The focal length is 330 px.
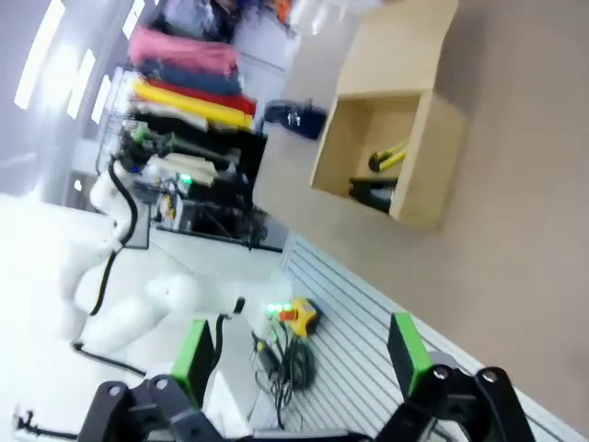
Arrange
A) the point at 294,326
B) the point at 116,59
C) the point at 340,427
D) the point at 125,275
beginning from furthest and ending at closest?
the point at 116,59
the point at 125,275
the point at 294,326
the point at 340,427

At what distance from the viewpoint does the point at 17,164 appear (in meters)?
2.629

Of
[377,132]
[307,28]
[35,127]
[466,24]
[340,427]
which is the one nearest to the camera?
[466,24]

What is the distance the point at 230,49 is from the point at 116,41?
5.263 metres

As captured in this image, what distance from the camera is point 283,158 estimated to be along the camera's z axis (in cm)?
92.4

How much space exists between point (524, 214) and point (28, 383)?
1.697m

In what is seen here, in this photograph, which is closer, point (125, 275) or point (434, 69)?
point (434, 69)

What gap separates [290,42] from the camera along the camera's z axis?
3331 millimetres

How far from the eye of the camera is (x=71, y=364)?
3.800 feet

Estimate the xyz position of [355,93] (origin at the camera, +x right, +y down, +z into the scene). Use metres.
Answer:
(0.104, -0.229, 0.536)

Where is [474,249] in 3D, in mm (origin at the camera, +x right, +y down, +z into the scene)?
(235, 28, 393)

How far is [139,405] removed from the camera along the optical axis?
8.7 cm

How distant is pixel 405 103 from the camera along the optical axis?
49.9cm

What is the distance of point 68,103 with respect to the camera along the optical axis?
3.919m

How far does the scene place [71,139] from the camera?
4.720 meters

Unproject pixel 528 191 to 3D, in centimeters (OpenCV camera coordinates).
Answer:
(28.3, -4.3, 33.3)

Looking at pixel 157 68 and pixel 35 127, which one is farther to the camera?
pixel 35 127

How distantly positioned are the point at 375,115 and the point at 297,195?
0.291m

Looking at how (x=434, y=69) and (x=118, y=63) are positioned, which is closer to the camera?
(x=434, y=69)

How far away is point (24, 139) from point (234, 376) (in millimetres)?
3420

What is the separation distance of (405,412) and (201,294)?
814mm

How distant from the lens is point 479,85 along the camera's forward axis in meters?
0.408

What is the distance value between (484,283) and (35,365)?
161.3 centimetres
